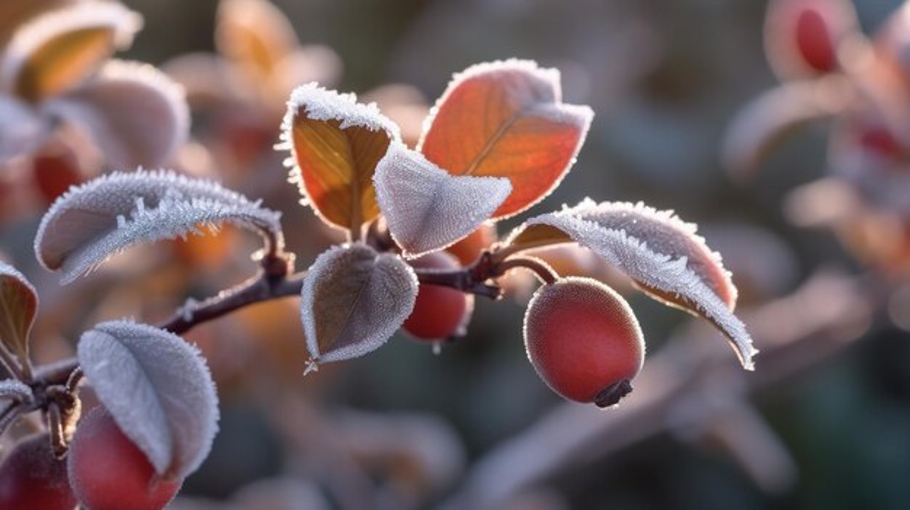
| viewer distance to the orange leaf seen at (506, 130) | 182 mm. |
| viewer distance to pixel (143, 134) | 214 mm. |
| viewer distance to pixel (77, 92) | 225 mm. |
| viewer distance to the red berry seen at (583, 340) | 164 mm. |
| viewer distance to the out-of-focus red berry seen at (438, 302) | 182 mm. |
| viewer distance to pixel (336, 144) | 176 mm. |
